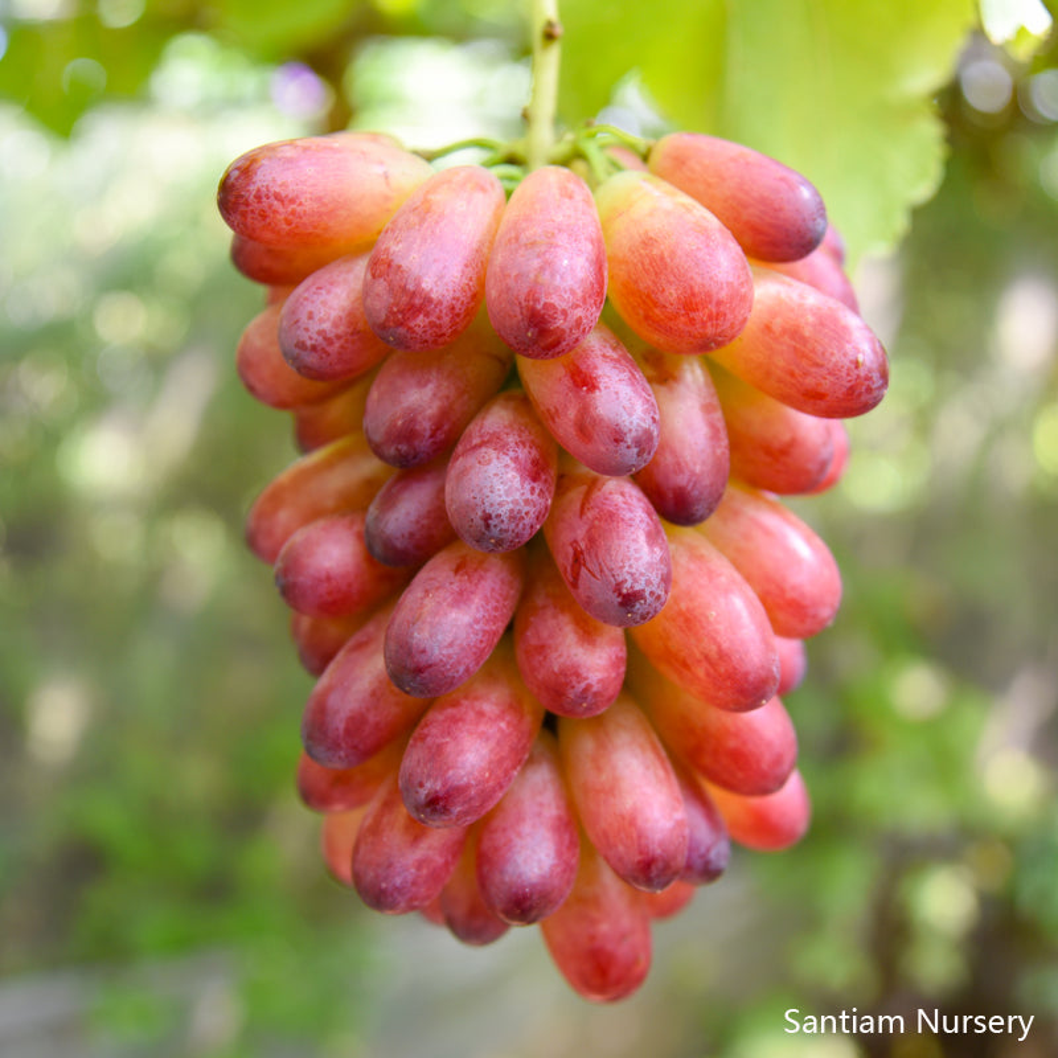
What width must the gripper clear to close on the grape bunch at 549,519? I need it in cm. A gripper closing on the grape bunch at 549,519 needs an opening of about 10.9 centimeters.
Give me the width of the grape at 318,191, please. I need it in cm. The true width of the grape at 318,191 is 2.0 centimeters.
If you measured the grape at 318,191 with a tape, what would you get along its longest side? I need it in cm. The span of the grape at 318,191 along its longest direction is 4.0 centimeters.
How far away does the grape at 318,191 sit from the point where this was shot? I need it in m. The distance between the lens and the grape at 318,191 is 0.254 meters.
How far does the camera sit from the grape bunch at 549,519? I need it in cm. The grape bunch at 549,519 is at a depth of 25.2 centimeters.
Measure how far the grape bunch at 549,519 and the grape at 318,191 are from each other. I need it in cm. The grape bunch at 549,519 and the grape at 318,191 are 7.4 centimeters apart.
